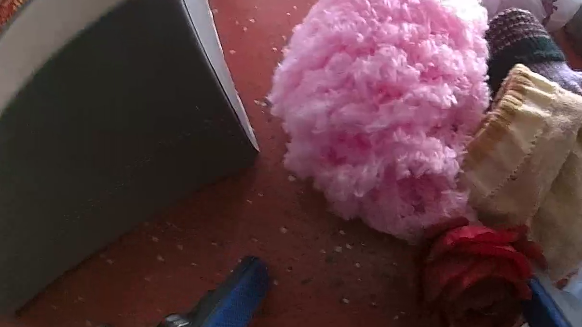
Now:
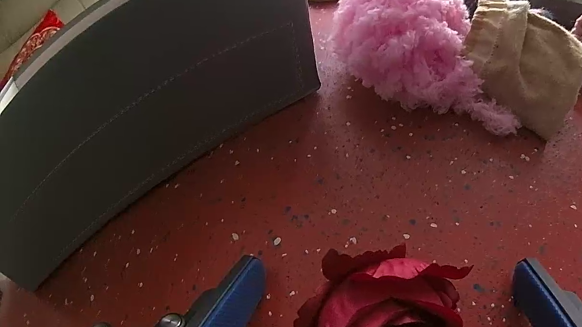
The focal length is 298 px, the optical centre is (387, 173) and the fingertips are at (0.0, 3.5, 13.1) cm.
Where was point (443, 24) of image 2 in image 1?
[434, 142]
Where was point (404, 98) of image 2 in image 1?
[360, 224]
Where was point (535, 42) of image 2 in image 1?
[571, 180]
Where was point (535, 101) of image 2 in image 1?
[537, 264]
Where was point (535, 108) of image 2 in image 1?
[534, 274]
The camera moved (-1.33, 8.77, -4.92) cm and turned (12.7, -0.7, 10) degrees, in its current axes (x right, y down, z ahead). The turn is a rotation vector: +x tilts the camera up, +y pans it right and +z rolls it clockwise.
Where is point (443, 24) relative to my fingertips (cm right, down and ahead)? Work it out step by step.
Match in image 1: (434, 142)
Lens distortion: too large to triangulate
Depth by eye ~ 13.9 cm
Right of the camera ~ 2.9 cm
Down from the camera ~ -7.8 cm
Offset = (right, down, depth) - fingertips = (2.9, -7.8, 13.9) - (0.0, 3.5, 13.1) = (2.9, -11.3, 0.8) cm
Between the fingers? no
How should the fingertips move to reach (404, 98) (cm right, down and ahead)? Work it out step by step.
Match in image 1: (360, 224)
Lens distortion: small
With the camera's turn undone = (360, 224) rotated by (-12.7, 0.7, -10) degrees = (378, 299)
Disparity in y = 299 - 98 = 201 px
Pixels from centre = 299 - 173 = 126 px
Depth = (focal length * move down - pixels from centre * move ahead) / disparity = (298 * 8.77 - 126 * (-4.92)) / 201 = (2613.46 - (-619.92)) / 201 = 3233.38 / 201 = 16.1 cm
Right of the camera = (x - centre x) * depth / focal length = (404 - 387) * 16.1 / 298 = 0.9 cm
Down from the camera = (y - centre y) * depth / focal length = (98 - 173) * 16.1 / 298 = -4.1 cm
Offset = (right, down, depth) - fingertips = (0.9, -4.1, 16.1) - (0.0, 3.5, 13.1) = (0.9, -7.6, 3.0) cm
Between the fingers? no
